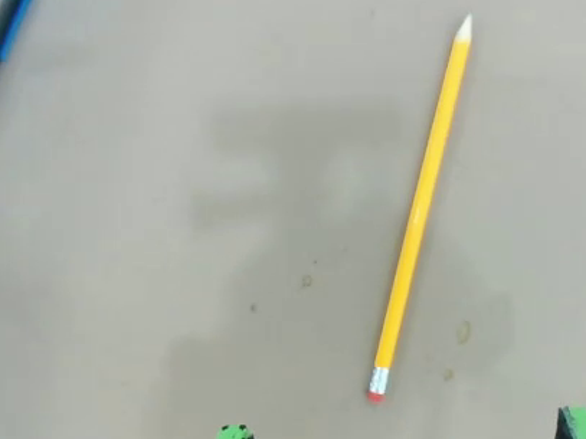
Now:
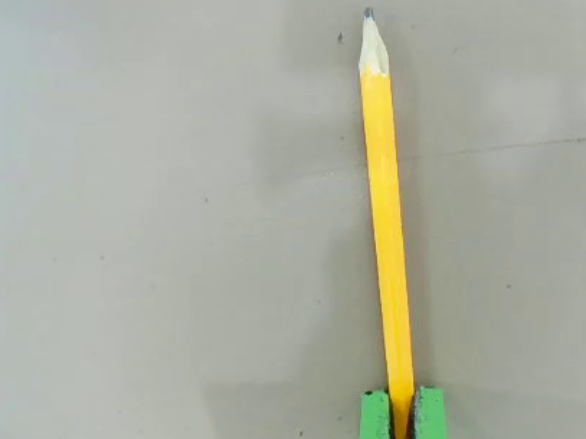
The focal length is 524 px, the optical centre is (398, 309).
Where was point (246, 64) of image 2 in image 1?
[320, 14]
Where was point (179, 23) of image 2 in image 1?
out of view
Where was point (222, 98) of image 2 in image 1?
[302, 30]
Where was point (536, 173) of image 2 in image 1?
[474, 94]
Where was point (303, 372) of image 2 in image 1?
[326, 207]
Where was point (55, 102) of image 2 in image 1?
[184, 14]
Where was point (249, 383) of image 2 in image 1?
[287, 215]
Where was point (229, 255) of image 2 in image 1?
[291, 123]
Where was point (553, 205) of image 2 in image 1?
[483, 113]
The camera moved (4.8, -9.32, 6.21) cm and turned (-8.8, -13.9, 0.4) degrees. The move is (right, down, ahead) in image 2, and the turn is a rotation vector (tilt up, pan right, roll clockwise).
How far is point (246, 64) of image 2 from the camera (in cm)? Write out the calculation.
Same point in image 1: (320, 14)
Lens distortion: too large to triangulate
Depth by eye: about 11.3 cm
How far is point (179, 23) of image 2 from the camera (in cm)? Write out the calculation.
Same point in image 1: out of view, so can't triangulate
Depth by eye: about 10.9 cm
